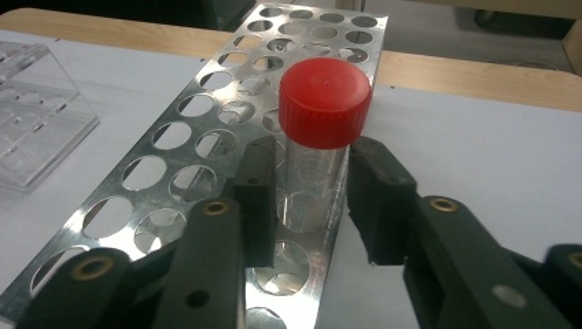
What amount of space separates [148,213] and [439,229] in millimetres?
102

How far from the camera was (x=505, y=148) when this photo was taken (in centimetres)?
23.3

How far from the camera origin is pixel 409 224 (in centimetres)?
7.6

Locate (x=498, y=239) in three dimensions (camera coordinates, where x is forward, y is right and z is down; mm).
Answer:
(185, 130, 47)

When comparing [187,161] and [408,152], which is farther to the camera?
[408,152]

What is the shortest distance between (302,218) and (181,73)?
27.2 cm

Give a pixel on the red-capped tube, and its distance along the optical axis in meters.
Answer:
[320, 140], 0.065 meters

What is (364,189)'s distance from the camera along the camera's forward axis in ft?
0.275

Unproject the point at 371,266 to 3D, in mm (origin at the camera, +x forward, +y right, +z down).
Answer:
(176, 48, 60)

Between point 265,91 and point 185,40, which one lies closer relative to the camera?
point 265,91

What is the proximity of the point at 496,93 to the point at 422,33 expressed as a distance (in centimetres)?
172.6

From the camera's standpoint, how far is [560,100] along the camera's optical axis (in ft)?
0.966

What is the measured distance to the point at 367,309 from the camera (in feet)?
0.526

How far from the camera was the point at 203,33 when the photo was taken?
0.409 m

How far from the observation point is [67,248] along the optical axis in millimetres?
108

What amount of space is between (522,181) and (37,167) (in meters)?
0.356

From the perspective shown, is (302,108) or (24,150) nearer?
(302,108)

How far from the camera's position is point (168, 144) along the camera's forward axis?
0.151 m
